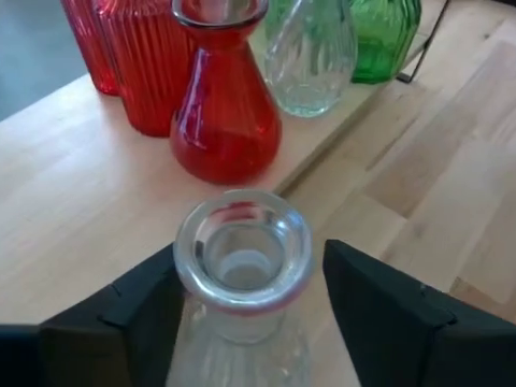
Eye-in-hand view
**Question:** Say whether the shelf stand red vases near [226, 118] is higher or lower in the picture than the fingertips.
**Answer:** higher

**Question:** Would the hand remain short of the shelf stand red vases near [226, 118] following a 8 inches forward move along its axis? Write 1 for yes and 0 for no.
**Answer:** 0

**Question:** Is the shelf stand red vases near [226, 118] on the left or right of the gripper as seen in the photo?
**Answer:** left

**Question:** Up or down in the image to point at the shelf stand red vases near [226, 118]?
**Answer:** up

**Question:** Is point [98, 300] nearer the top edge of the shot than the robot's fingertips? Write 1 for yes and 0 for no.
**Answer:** 0

